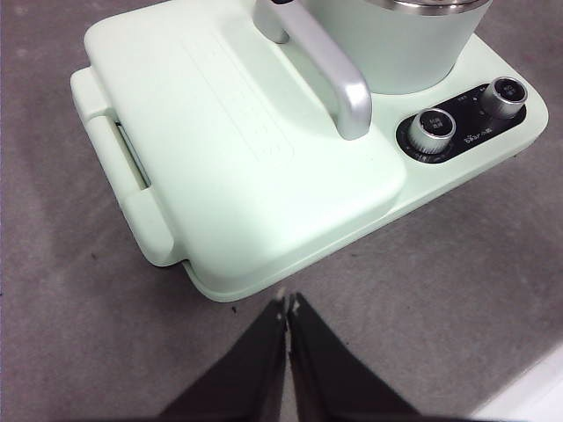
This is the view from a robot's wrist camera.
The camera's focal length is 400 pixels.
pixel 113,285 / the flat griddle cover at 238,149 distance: 15.2 cm
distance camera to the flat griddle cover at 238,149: 27.9 cm
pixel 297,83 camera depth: 30.8 cm
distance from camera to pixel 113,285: 32.1 cm
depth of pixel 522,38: 49.9 cm
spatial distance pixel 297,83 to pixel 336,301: 17.6 cm
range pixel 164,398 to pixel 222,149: 18.2 cm
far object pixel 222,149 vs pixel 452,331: Pixel 452,331
